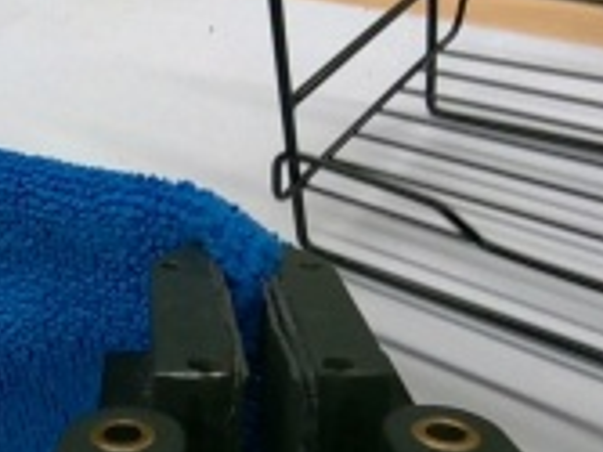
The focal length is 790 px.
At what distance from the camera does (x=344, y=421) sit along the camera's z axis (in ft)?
0.252

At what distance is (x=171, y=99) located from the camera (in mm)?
402

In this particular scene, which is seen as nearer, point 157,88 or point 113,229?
point 113,229

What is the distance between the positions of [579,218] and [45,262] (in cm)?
23.8

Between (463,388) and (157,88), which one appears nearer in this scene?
(463,388)

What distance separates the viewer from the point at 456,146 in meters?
0.351

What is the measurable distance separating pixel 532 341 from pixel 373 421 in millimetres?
201

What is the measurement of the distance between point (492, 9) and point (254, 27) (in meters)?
0.140

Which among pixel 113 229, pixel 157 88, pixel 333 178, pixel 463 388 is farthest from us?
pixel 157 88

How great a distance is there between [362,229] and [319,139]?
0.219ft

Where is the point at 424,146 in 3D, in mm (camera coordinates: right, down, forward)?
(51, -34, 353)

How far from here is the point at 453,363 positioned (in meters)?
0.261

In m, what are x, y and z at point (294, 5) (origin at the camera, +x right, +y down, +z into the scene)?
(-0.006, -0.130, 0.474)

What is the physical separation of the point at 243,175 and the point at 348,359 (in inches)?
10.72

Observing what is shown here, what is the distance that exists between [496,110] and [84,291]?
0.286 m

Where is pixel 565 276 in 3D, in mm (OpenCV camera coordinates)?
(88, 18, 287)

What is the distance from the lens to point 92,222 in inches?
4.41

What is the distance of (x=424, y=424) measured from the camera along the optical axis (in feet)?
0.237

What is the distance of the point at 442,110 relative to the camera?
368mm

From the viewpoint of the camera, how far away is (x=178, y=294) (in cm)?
9.0

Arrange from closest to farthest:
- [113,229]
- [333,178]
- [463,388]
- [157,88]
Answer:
[113,229] < [463,388] < [333,178] < [157,88]

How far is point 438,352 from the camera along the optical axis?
0.265 m
